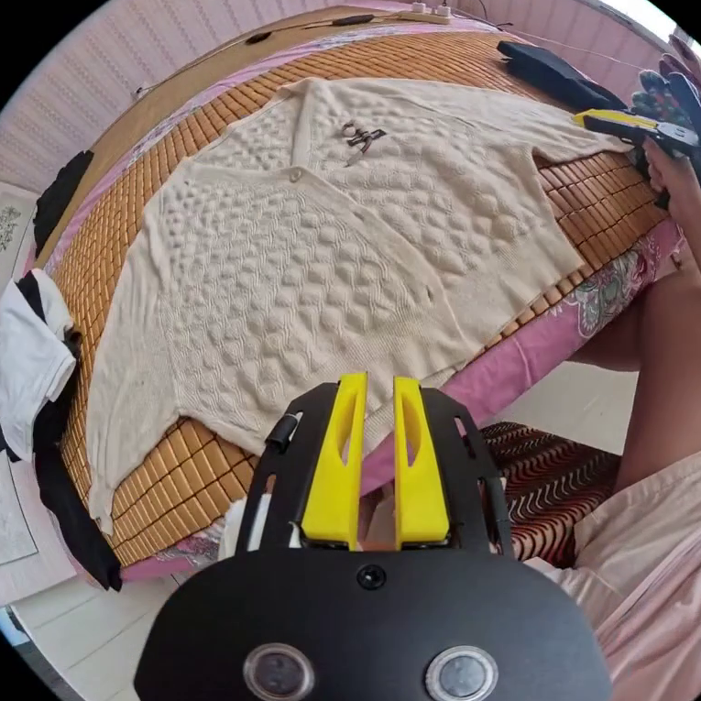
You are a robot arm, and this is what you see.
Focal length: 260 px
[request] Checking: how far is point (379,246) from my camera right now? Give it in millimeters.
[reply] 241 mm
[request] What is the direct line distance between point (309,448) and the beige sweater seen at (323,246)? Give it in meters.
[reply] 0.220 m
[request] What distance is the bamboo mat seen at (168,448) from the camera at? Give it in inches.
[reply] 10.3 in
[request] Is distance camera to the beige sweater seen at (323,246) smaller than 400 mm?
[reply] yes
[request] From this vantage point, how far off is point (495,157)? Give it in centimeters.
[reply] 23.9 cm
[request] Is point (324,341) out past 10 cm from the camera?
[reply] yes
